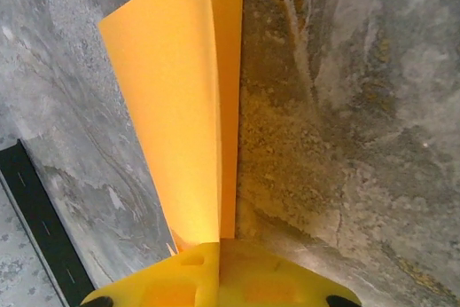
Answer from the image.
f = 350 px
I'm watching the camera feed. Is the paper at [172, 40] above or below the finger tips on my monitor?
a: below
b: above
b: above
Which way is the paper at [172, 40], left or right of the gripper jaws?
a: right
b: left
b: left
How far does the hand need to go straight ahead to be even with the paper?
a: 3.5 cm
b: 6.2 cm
a: 3.5 cm
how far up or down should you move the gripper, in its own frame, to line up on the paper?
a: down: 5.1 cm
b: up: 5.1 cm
b: up: 5.1 cm
